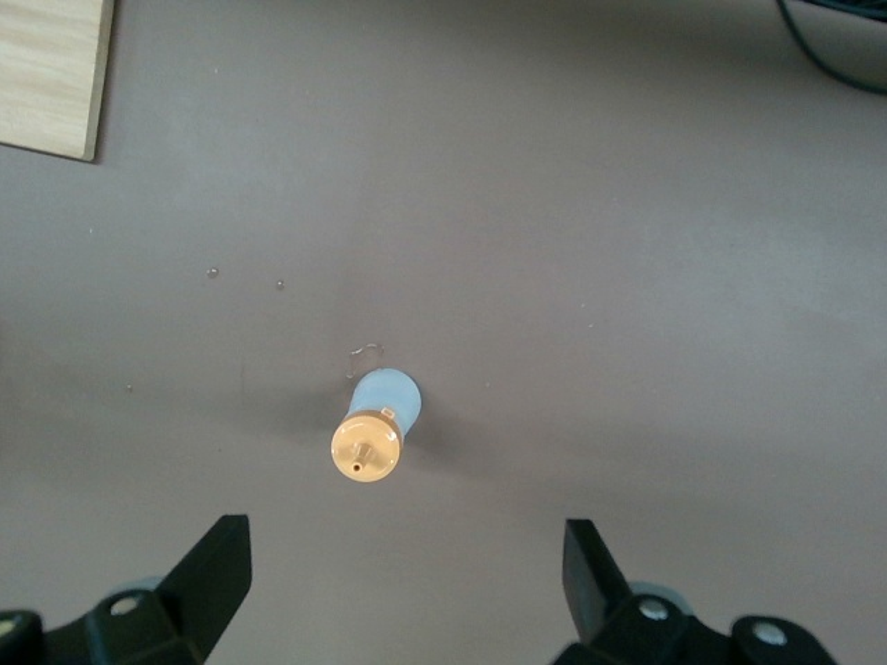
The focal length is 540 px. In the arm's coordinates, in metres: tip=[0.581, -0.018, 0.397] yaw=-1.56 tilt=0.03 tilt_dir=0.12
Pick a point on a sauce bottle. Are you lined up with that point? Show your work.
Sauce bottle: at (372, 437)
Where the gripper would land: (434, 357)
Offset right in the picture: about -0.045 m
Offset up in the picture: about -0.039 m
Picture right, in the arm's axes = (cos(yaw), sin(yaw)) = (cos(-1.56), sin(-1.56)) = (0.011, -1.000)
Picture up, in the arm's axes = (-sin(yaw), cos(yaw)) = (1.000, 0.011)
Move = offset right * picture right + offset up * picture up = -0.045 * (0.011, -1.000) + (-0.039) * (1.000, 0.011) = (-0.039, 0.045) m
Goal = tip + move = (0.581, -0.018) + (-0.039, 0.045) = (0.542, 0.027) m
Length of the move = sqrt((-0.039)^2 + 0.045^2) = 0.060 m
Lined up (within 0.02 m)? 0.060 >= 0.02, so no
